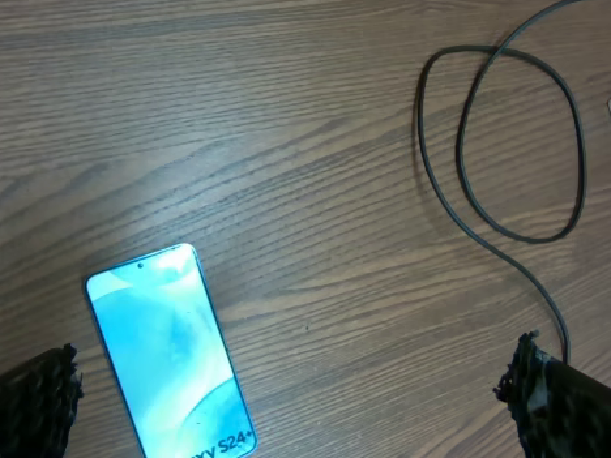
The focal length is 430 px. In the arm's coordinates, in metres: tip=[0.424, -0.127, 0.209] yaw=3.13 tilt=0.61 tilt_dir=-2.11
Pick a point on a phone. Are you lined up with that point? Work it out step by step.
Phone: at (146, 294)
Going straight down, the gripper lands at: (179, 291)
Offset right in the image: about -0.021 m
Offset up in the image: about -0.001 m
Image right, in the arm's axes = (cos(yaw), sin(yaw)) = (cos(3.13), sin(3.13)) = (-1.000, 0.012)
Image up, in the arm's axes = (-sin(yaw), cos(yaw)) = (-0.012, -1.000)
Move = offset right * image right + offset up * image up = -0.021 * (-1.000, 0.012) + (-0.001) * (-0.012, -1.000) = (0.021, 0.001) m
Target = tip + move = (0.424, -0.127) + (0.021, 0.001) = (0.445, -0.126) m
Length of the move = sqrt(0.021^2 + 0.001^2) = 0.021 m
Lined up (within 0.02 m)? 0.021 >= 0.02, so no
